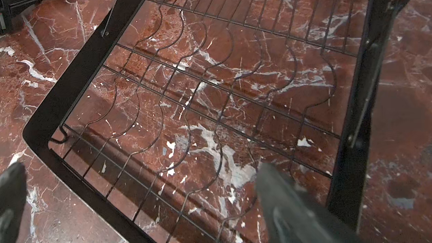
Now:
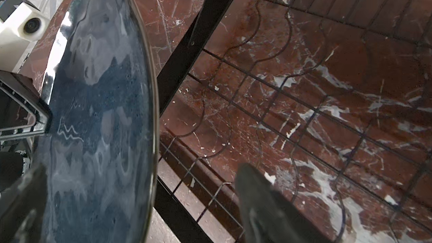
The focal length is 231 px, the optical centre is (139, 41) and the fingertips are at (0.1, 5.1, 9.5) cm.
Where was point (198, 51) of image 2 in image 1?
[112, 44]
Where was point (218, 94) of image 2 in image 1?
[129, 83]
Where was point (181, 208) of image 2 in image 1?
[90, 189]
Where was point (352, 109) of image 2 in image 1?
[224, 80]
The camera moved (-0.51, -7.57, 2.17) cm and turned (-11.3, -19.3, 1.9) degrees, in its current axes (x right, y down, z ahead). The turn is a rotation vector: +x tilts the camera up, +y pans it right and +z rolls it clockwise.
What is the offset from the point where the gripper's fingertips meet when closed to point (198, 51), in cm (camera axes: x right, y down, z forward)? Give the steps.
Same point in image 1: (112, 44)
Lens distortion: small
Corrected for the turn = (112, 44) rotated by (11.3, 19.3, -1.9) degrees = (191, -3)
Shift in y = -3 − 51 = -54 px
Pixels from centre = -3 − 41 = -44 px
Depth = (focal length × move down − pixels from centre × move ahead) / shift = (231 × (-7.57) − (-44) × 2.17) / (-54) = (-1748.67 − (-95.48)) / (-54) = -1653.19 / (-54) = 30.6 cm
Right of the camera = (x − centre x) × depth / focal length = (198 − 139) × 30.6 / 231 = 7.8 cm
Down from the camera = (y − centre y) × depth / focal length = (51 − 41) × 30.6 / 231 = 1.3 cm
From the fingertips = (right, down, depth) − fingertips = (7.8, 1.3, 30.6) − (0.1, 5.1, 9.5) = (7.7, -3.8, 21.1) cm
Would the fingertips close on that exact spot? no
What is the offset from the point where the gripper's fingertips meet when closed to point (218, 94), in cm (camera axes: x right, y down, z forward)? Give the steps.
Same point in image 1: (129, 83)
Lens distortion: small
Corrected for the turn = (129, 83) rotated by (11.3, 19.3, -1.9) degrees = (209, 36)
Shift in y = 36 − 94 = -58 px
Pixels from centre = 36 − 41 = -5 px
Depth = (focal length × move down − pixels from centre × move ahead) / shift = (231 × (-7.57) − (-5) × 2.17) / (-58) = (-1748.67 − (-10.85)) / (-58) = -1737.82 / (-58) = 30.0 cm
Right of the camera ≈ 10.2 cm
Down from the camera ≈ 6.4 cm
From the fingertips = (right, down, depth) − fingertips = (10.2, 6.4, 30.0) − (0.1, 5.1, 9.5) = (10.1, 1.3, 20.5) cm
Would the fingertips close on that exact spot? no
